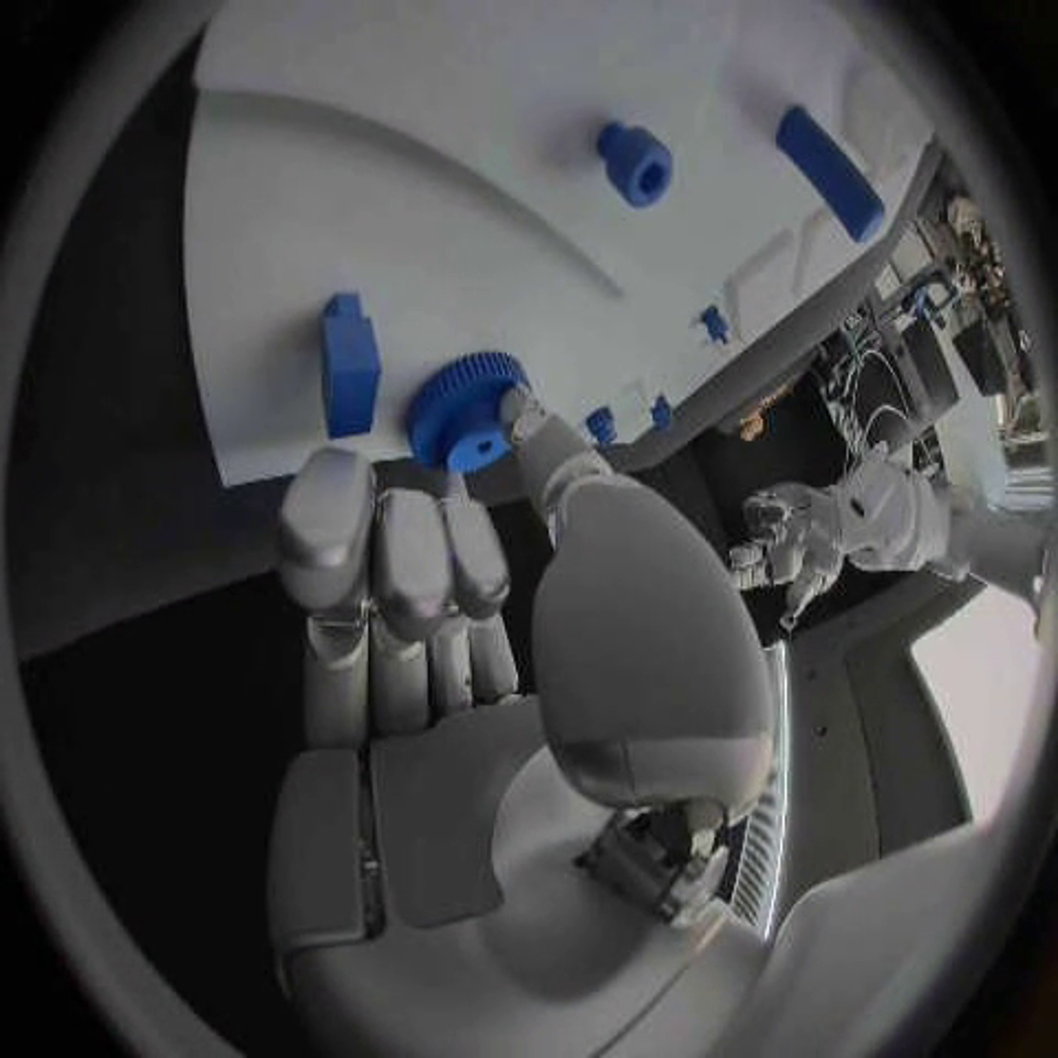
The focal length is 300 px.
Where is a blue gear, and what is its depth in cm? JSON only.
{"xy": [452, 424], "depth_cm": 11.6}
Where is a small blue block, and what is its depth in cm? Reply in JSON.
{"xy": [351, 351], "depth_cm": 5.6}
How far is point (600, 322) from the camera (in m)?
0.124
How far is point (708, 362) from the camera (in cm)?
23.2
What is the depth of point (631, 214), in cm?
7.2
